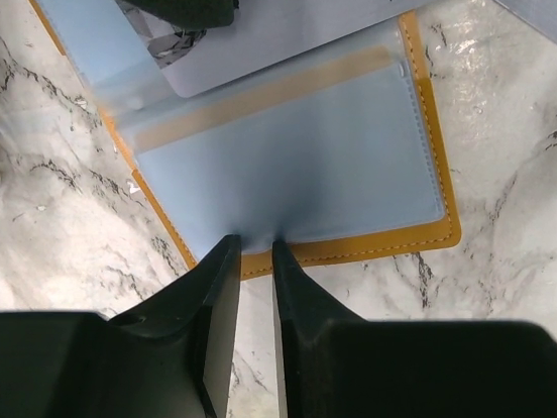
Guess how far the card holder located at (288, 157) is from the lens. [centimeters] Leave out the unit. 13.0
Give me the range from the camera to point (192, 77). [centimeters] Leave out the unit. 11.6
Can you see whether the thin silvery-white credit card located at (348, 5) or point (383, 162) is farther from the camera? point (383, 162)
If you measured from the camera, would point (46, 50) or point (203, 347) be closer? point (203, 347)
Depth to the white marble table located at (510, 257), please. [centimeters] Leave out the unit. 14.4
